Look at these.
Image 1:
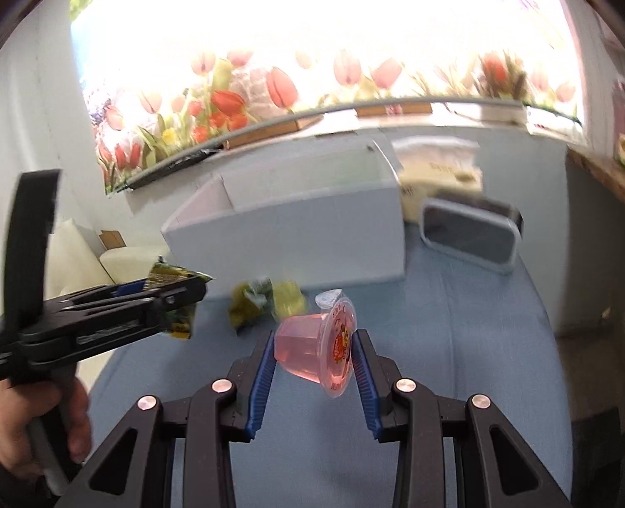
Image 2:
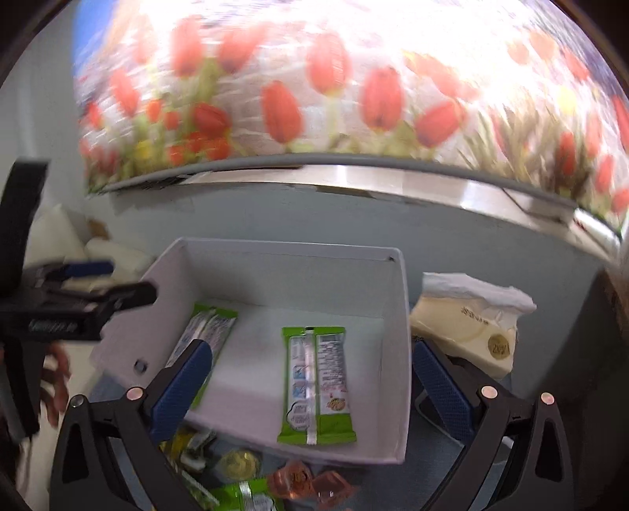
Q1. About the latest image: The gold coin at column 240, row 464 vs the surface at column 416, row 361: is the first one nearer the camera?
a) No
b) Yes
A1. a) No

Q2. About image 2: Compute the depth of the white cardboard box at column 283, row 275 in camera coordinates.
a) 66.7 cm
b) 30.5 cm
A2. b) 30.5 cm

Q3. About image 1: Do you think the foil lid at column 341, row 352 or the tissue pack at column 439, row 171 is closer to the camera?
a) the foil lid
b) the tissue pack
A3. a) the foil lid

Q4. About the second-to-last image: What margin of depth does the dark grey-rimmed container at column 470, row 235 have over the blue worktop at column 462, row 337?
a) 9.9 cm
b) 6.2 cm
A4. b) 6.2 cm

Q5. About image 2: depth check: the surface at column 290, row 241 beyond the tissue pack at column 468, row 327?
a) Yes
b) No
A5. a) Yes

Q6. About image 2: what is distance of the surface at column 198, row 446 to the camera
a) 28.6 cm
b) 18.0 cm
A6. b) 18.0 cm

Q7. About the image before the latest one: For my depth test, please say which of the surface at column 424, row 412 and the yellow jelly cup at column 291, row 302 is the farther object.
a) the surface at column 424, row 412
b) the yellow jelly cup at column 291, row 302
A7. b) the yellow jelly cup at column 291, row 302

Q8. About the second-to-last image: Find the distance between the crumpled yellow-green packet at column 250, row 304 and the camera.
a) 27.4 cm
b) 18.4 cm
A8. a) 27.4 cm

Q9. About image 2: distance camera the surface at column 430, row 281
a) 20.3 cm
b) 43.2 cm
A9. a) 20.3 cm

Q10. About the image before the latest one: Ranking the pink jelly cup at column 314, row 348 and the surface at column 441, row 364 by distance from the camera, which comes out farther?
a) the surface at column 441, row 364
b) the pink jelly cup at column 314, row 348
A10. a) the surface at column 441, row 364

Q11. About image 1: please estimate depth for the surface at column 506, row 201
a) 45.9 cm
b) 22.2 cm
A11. a) 45.9 cm

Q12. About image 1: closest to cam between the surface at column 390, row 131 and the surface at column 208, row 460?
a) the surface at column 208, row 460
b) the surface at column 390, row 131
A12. a) the surface at column 208, row 460

